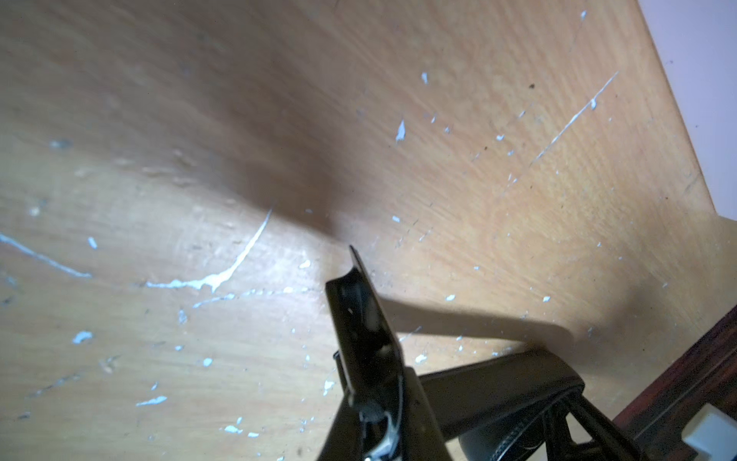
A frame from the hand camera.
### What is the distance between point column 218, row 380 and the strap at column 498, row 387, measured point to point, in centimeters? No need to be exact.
19 centimeters.

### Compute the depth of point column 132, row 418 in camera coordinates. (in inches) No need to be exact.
5 inches.

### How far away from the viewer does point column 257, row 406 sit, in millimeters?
159 millimeters.

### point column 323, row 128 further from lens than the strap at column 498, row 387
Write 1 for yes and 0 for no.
0

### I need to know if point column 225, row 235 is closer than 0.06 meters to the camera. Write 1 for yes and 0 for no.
0

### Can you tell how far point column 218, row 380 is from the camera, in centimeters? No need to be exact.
14 centimeters.

